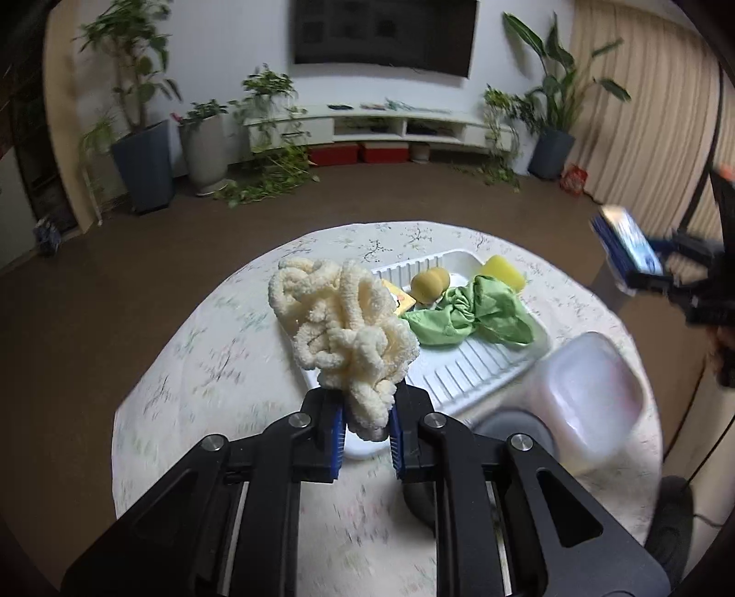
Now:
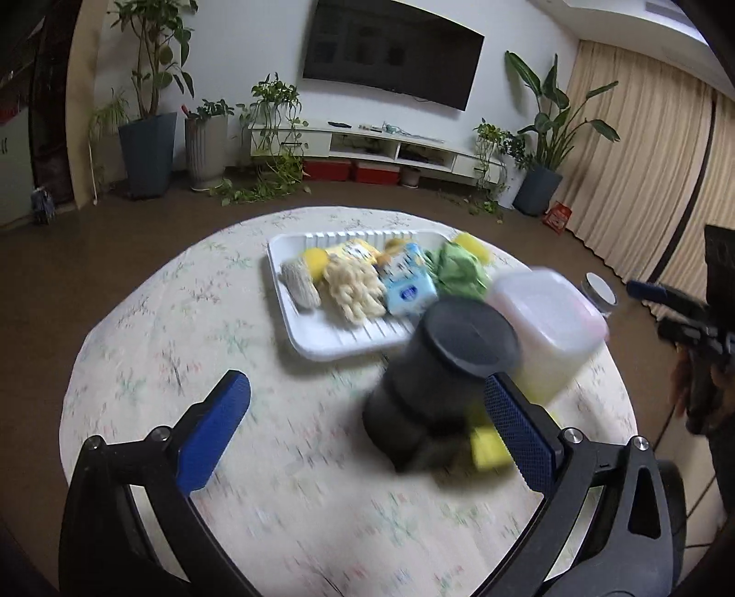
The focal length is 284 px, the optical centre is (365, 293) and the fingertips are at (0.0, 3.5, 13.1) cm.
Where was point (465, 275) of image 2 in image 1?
[503, 310]
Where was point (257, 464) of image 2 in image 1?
[312, 548]
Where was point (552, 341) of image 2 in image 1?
[589, 447]
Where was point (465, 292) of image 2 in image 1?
[504, 328]
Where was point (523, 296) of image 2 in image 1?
[564, 384]
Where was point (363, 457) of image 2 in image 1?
[404, 529]
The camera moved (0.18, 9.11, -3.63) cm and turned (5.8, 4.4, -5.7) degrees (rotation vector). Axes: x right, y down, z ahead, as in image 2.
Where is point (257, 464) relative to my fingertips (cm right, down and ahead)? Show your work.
In image 1: (312, 548)
Lens distortion: too large to triangulate
Depth ≈ 16.7 cm
Right of the camera ≈ -7.8 cm
Down from the camera ≈ 12.4 cm
From the fingertips = (right, down, depth) - fingertips = (-7.8, 12.4, 16.7) - (0.0, 3.5, 13.1) = (-7.8, 8.9, 3.6) cm
Would the fingertips close on that exact spot? no
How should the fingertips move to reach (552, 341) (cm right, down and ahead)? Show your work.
In image 1: (589, 447)
Lens distortion: too large to triangulate
Depth ≈ 15.0 cm
Right of the camera ≈ 11.9 cm
Down from the camera ≈ 3.1 cm
From the fingertips = (right, down, depth) - fingertips = (11.9, 3.1, 15.0) - (0.0, 3.5, 13.1) = (11.9, -0.4, 1.9) cm
Would the fingertips close on that exact spot? no
